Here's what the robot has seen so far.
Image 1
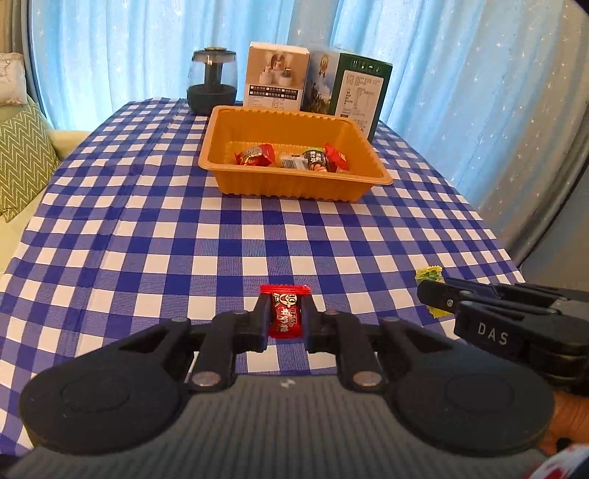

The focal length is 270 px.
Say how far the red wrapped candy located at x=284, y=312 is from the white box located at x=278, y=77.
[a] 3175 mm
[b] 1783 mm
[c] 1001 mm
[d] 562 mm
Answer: d
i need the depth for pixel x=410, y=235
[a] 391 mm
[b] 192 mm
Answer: a
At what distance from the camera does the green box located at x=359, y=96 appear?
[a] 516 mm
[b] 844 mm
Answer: a
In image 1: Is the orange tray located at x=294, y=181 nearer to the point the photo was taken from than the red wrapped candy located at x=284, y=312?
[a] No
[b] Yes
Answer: a
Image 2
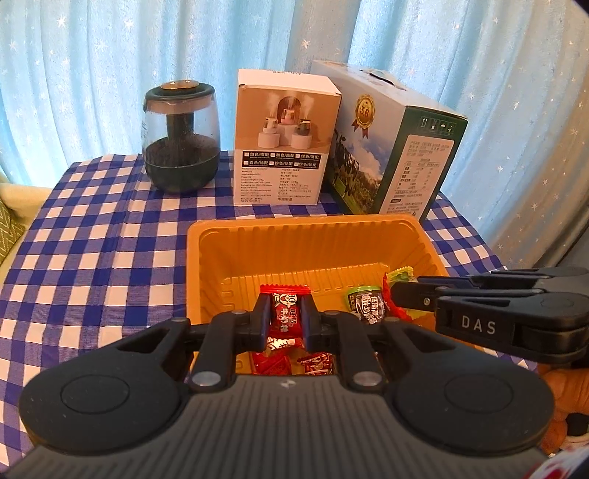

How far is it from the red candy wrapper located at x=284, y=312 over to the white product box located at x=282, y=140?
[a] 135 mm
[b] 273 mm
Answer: b
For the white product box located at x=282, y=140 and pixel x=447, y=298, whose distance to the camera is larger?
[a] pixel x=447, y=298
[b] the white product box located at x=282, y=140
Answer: b
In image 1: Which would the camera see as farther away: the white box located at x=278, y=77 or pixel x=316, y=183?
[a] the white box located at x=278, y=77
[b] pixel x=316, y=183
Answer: a
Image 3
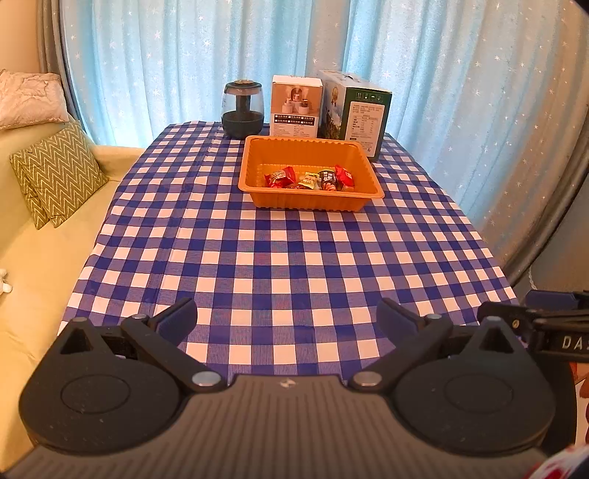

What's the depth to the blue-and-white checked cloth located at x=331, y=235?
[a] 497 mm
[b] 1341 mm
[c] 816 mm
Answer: a
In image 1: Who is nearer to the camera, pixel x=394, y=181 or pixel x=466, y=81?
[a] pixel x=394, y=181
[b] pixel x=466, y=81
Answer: a
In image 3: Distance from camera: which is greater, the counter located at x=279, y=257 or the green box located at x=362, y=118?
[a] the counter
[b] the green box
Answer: b
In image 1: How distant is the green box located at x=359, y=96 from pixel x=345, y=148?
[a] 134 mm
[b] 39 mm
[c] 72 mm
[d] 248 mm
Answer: a
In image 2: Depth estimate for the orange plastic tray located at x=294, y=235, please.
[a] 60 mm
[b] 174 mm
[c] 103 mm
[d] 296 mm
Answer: d
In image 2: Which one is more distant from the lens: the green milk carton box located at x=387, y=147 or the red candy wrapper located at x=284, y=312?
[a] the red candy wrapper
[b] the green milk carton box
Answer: b
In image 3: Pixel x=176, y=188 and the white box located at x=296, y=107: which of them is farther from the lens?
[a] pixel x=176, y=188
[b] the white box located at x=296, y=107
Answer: b
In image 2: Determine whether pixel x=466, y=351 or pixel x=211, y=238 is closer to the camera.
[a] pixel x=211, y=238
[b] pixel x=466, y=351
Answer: b
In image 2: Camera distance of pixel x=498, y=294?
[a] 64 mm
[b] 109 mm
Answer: b
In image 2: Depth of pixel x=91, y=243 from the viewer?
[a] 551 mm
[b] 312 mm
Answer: b
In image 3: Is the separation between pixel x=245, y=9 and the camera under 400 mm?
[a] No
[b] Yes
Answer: a
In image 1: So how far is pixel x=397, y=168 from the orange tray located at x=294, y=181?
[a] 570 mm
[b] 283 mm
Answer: b
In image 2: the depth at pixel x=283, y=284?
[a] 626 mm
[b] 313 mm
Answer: b
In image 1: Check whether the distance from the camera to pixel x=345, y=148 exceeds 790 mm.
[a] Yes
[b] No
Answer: b
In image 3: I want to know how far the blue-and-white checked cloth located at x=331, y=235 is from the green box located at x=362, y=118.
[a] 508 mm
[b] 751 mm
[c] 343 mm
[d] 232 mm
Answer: c
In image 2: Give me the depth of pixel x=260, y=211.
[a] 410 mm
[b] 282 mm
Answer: a
